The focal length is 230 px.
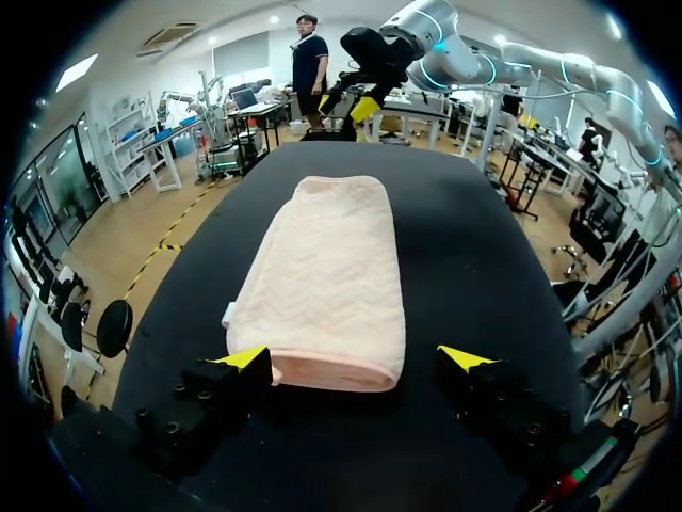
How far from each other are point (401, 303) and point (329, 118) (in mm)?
2413

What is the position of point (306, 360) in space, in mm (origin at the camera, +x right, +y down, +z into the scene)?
(-37, 81, 177)

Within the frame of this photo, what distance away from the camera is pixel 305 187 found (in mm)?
382

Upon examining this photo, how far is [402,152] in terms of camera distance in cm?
63.1

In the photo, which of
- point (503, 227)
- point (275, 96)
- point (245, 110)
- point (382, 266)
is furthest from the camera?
point (275, 96)

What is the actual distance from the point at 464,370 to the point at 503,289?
0.927 ft

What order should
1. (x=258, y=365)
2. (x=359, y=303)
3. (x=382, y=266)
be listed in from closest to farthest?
1. (x=258, y=365)
2. (x=359, y=303)
3. (x=382, y=266)

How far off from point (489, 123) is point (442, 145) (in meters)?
1.291

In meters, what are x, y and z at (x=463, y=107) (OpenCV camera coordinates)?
(1.698, -2.366, 2.475)

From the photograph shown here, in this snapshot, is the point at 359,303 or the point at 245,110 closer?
the point at 359,303

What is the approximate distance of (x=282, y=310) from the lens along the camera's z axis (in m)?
0.233

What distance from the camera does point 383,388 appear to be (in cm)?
19.1

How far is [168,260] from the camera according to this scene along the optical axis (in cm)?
124.3

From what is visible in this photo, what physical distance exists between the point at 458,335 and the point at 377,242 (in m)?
0.161

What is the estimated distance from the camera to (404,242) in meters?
0.347

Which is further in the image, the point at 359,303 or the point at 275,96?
the point at 275,96

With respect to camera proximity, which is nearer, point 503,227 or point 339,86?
point 339,86

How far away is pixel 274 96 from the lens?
2.738 m

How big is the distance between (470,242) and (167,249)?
1881mm

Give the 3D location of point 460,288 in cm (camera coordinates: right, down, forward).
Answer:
(15.5, 3.4, 28.8)

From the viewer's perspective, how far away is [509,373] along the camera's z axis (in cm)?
6.3

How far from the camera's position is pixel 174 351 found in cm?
20.6

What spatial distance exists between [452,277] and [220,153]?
2477 mm
